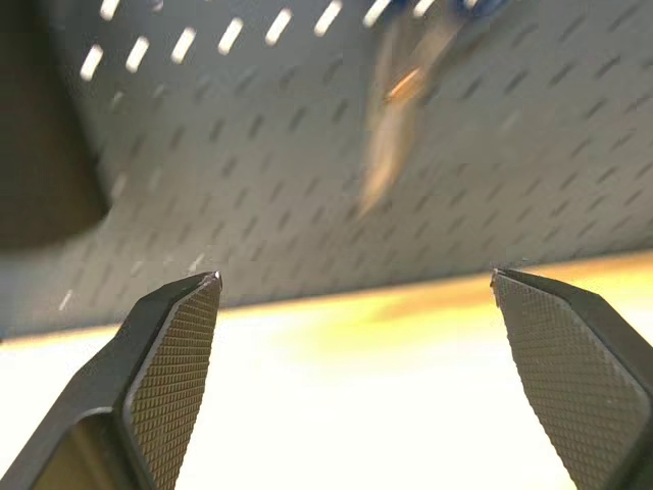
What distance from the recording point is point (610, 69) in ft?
0.655

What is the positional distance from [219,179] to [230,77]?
2.63 inches

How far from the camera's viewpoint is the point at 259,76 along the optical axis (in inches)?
7.85

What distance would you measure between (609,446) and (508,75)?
187 millimetres

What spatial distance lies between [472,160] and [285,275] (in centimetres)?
15.8

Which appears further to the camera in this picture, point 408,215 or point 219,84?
point 408,215

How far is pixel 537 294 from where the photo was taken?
0.278ft

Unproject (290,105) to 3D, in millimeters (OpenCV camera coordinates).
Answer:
(-19, -75, 211)

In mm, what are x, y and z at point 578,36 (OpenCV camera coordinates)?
(118, -101, 188)

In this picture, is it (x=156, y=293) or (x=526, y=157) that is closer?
(x=156, y=293)

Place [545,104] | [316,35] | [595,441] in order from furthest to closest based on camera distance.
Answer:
[545,104]
[316,35]
[595,441]

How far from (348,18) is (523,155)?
0.129m

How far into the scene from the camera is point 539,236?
283 mm

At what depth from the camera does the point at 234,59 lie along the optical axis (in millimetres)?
193

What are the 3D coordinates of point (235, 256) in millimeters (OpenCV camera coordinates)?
(-68, 6, 298)

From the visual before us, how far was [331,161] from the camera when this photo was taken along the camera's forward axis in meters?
0.238

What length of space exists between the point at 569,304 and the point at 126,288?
0.322 meters

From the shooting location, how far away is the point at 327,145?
0.229 meters

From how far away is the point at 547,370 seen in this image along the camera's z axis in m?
0.081

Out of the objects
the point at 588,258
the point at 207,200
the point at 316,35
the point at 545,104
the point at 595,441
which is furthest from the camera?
the point at 588,258

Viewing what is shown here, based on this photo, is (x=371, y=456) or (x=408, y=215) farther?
(x=408, y=215)

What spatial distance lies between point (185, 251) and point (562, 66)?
258 millimetres

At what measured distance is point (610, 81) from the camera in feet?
0.670
